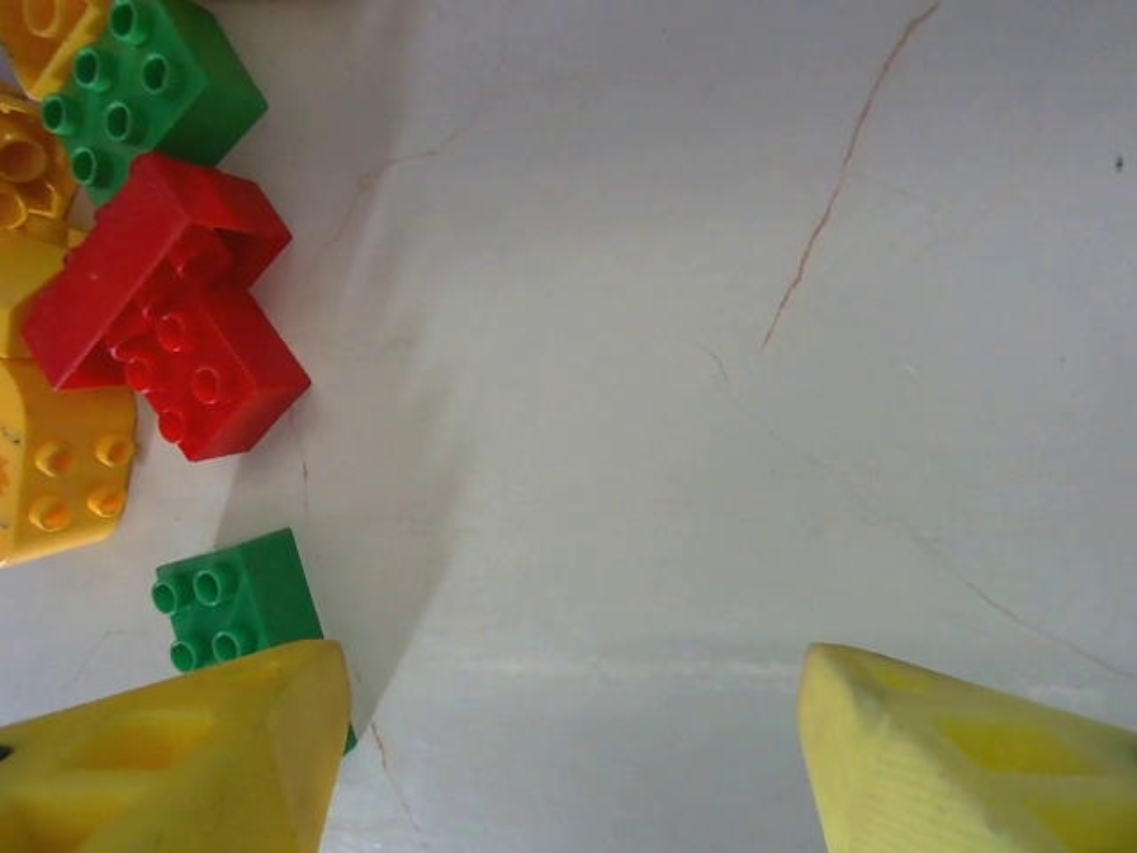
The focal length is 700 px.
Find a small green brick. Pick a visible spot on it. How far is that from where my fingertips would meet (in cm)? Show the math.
Where the fingertips would meet: pixel (575, 676), depth: about 9.4 cm
Small green brick: pixel (231, 603), depth: about 17.6 cm
Forward = object depth - fingertip depth = 17.6 - 9.4 = 8.2 cm
Right of the fingertips: about -8.6 cm
Down from the fingertips: about 1.1 cm
Total distance = sqrt(forward^2 + right^2 + down^2) = sqrt(8.2^2 + (-8.6)^2 + 1.1^2) = 11.9 cm
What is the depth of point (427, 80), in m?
0.160
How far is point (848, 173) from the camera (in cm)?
13.1
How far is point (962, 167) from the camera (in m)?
0.124
